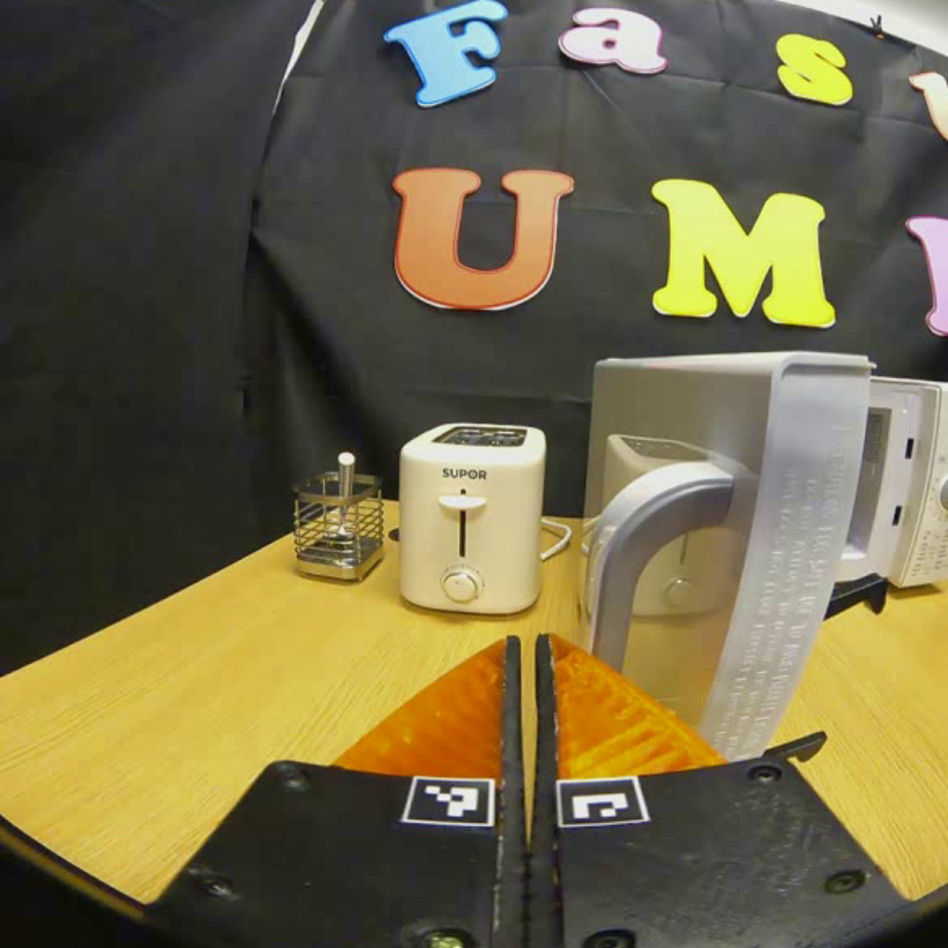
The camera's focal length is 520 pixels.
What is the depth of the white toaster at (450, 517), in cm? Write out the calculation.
Real size ≈ 11.4 cm
Edges: (400, 515), (540, 521)
Size in pixels = √((540 - 400)² + (521 - 515)²) = 140 px
Depth = focal length × real size / size in pixels = 520 × 11.4 / 140 = 42.3 cm
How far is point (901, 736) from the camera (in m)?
0.20
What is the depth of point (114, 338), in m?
0.54
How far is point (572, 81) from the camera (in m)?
0.79
